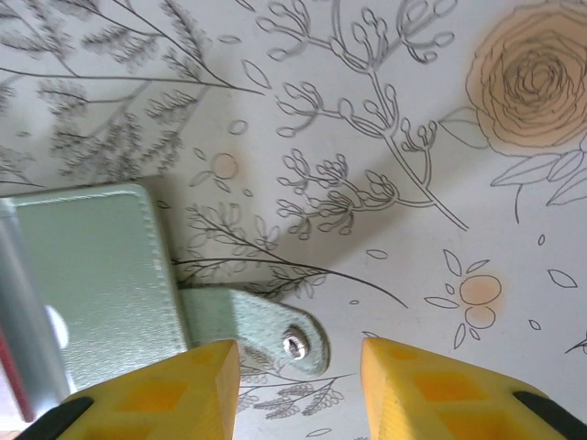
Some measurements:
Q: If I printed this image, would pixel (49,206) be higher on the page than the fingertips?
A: Yes.
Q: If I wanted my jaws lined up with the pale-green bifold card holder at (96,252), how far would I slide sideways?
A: Left by 7.2 cm.
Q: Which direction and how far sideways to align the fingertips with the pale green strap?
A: Left by 3.0 cm.
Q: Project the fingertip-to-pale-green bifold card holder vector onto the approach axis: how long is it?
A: 4.0 cm.
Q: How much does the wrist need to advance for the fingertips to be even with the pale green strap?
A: 3.9 cm.
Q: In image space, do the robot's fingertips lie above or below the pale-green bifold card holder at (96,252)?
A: Below.
